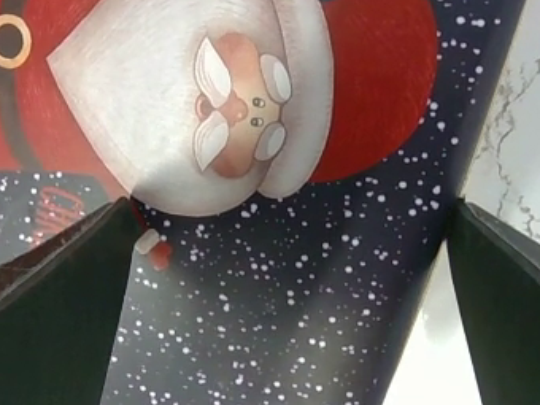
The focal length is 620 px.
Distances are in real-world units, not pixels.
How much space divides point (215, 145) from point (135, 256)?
38 mm

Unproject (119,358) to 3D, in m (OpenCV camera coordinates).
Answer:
(-0.039, 0.041, 0.171)

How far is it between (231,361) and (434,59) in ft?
0.290

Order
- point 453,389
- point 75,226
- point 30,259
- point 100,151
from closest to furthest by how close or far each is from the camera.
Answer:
point 30,259, point 75,226, point 100,151, point 453,389

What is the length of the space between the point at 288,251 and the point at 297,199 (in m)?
0.013

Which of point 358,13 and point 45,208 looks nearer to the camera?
point 358,13

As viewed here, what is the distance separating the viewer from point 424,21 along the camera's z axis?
12.6cm

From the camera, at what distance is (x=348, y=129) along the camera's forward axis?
13.6cm

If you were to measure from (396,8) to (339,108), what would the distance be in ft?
0.081

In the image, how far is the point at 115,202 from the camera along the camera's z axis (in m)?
0.147

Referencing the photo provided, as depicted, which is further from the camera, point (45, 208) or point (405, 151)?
point (45, 208)

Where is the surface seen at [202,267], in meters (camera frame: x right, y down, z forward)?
(-0.016, 0.016, 0.155)

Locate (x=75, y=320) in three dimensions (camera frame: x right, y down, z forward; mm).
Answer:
(-35, 21, 115)

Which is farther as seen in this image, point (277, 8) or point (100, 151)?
point (100, 151)

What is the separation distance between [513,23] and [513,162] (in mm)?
74

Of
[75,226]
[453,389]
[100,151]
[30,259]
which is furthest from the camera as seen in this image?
[453,389]

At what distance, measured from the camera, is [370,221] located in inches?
5.52

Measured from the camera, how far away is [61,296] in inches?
4.24

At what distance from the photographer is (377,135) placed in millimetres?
135

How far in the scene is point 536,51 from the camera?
0.178 m

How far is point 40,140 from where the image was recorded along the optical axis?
0.158m

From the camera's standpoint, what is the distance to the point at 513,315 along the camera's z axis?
0.345 ft
